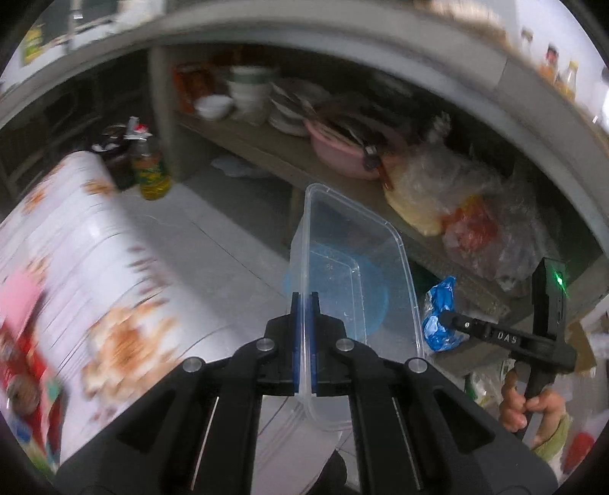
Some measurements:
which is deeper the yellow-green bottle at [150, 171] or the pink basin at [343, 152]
the yellow-green bottle
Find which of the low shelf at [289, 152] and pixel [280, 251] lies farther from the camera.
pixel [280, 251]
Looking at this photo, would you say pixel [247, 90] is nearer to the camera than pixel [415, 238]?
no
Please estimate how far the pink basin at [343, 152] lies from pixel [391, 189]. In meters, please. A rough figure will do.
0.15 meters
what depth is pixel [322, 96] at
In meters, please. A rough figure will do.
0.63 meters
